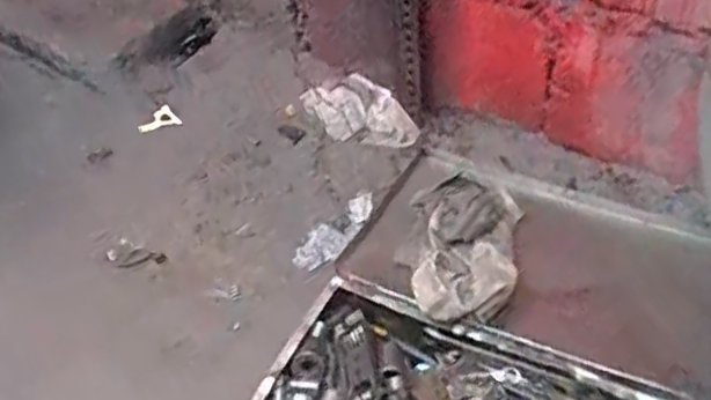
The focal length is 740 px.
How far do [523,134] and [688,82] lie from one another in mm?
241

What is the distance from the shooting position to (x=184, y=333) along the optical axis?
0.941 meters

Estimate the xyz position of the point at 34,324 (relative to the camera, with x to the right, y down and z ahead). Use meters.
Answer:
(-0.446, 0.173, 1.022)

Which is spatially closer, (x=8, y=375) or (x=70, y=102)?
(x=8, y=375)

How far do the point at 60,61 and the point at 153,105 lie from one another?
0.205 meters

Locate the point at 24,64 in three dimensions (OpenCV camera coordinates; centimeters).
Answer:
(-57.5, -23.7, 127.9)

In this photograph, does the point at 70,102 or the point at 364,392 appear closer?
the point at 364,392

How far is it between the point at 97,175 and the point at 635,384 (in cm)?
87.6

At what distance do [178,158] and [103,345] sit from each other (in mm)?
359

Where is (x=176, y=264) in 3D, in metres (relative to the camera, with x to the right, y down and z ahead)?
(-0.246, 0.088, 1.013)

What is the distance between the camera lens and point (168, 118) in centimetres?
116.9

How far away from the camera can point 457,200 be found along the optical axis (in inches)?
33.88

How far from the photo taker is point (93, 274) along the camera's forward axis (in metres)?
1.038

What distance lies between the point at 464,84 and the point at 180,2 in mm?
550

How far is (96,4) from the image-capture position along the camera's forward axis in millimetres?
1383

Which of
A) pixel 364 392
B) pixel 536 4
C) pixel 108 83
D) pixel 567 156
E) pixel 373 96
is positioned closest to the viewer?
pixel 364 392

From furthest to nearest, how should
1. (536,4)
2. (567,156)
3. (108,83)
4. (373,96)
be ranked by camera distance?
1. (108,83)
2. (373,96)
3. (567,156)
4. (536,4)

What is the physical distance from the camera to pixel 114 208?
1.201 m

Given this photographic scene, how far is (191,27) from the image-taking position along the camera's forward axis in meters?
1.259

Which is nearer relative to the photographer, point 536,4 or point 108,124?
point 536,4

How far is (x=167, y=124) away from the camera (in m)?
1.181

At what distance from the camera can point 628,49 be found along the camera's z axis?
86.6 centimetres

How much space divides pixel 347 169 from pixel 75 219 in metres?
0.461
